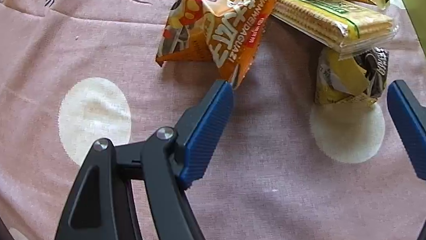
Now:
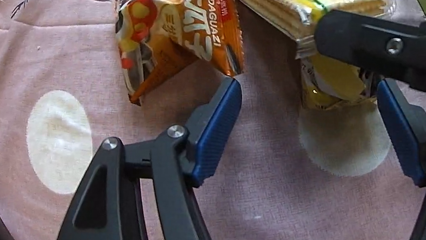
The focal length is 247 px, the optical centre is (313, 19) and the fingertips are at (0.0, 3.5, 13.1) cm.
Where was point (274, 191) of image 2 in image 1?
[288, 170]
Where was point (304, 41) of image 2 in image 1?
[340, 50]
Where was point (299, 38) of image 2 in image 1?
[336, 47]
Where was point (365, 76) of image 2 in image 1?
[369, 78]
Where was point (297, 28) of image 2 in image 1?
[335, 40]
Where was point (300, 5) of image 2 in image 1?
[339, 22]
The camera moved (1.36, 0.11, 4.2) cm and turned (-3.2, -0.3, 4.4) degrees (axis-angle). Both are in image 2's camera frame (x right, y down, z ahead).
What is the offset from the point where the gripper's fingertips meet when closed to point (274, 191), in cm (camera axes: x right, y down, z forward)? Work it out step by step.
In image 1: (288, 170)
Lens distortion: too large to triangulate
Estimated depth ≈ 11.6 cm
Right of the camera ≈ -2.2 cm
Down from the camera ≈ 9.9 cm
From the fingertips = (right, down, depth) - fingertips = (-2.2, 9.9, 11.6) - (0.0, 3.5, 13.1) = (-2.2, 6.4, -1.5) cm
Between the fingers? no
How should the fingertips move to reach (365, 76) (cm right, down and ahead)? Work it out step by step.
In image 1: (369, 78)
Lens distortion: too large to triangulate
Estimated depth ≈ 12.3 cm
Right of the camera ≈ 2.7 cm
Down from the camera ≈ 3.0 cm
From the fingertips = (right, down, depth) - fingertips = (2.7, 3.0, 12.3) - (0.0, 3.5, 13.1) = (2.7, -0.5, -0.8) cm
Between the fingers? maybe
